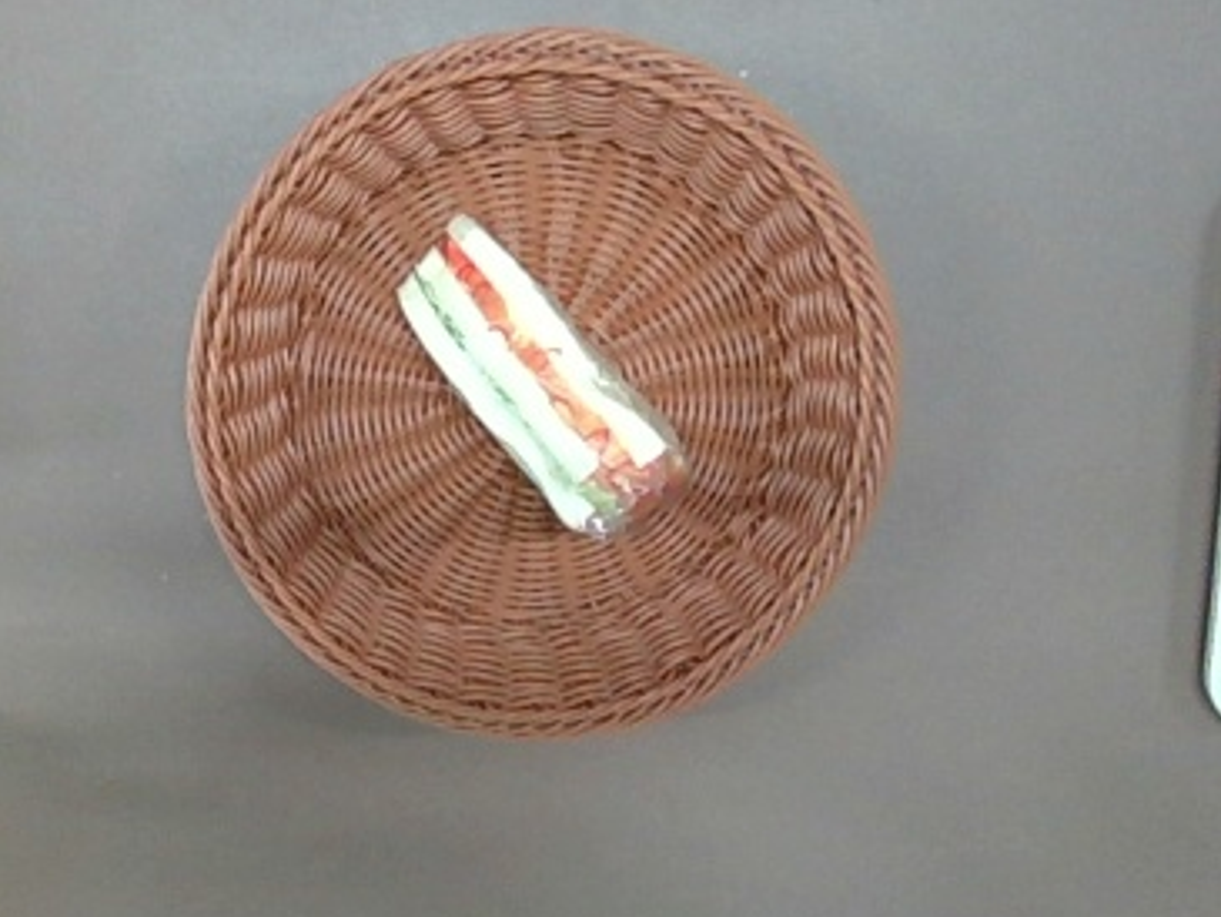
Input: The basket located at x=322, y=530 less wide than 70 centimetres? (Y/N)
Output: Y
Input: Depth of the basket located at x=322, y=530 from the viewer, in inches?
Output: 23.4
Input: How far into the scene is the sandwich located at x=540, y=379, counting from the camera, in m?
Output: 0.491
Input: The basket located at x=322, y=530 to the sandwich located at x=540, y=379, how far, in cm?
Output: 14.8
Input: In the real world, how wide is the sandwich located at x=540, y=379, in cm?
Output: 4.9
